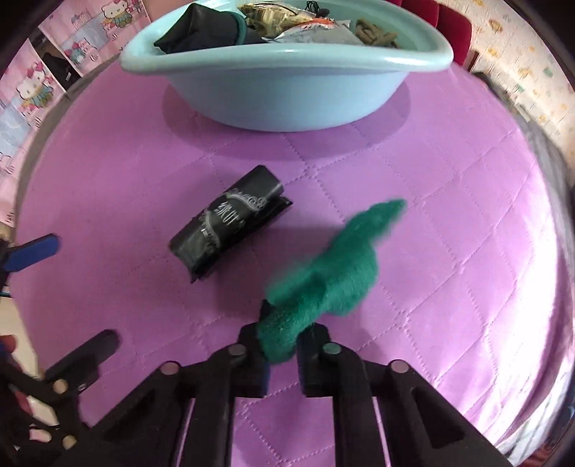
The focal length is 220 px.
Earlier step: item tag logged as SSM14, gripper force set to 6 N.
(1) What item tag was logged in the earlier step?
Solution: SSM14
(2) which is nearer, the blue basin at 288,93 or pixel 416,277
Solution: blue basin at 288,93
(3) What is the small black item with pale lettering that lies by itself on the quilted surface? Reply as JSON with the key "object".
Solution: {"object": "rolled-up or folded black item with pale lettering"}
(4) Tell me if the black bag roll at 230,234 is beyond 9.7 inches from the camera. Return a boolean.
Solution: false
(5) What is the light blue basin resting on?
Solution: The light blue basin is resting on a pink-purple quilted surface.
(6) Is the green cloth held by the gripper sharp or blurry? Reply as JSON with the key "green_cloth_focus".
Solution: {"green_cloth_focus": "blurry"}
